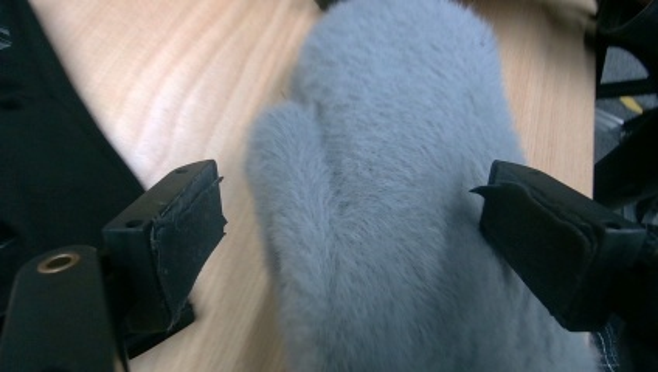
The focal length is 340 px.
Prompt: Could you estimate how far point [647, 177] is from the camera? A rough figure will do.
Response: 12in

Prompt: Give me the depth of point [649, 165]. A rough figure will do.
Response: 12in

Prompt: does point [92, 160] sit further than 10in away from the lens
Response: No

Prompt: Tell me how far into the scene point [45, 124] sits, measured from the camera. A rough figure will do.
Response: 5in

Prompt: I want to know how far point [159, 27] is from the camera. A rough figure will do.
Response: 7in

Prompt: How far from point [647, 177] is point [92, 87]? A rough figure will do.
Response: 17in

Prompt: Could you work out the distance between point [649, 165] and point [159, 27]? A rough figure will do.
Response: 16in

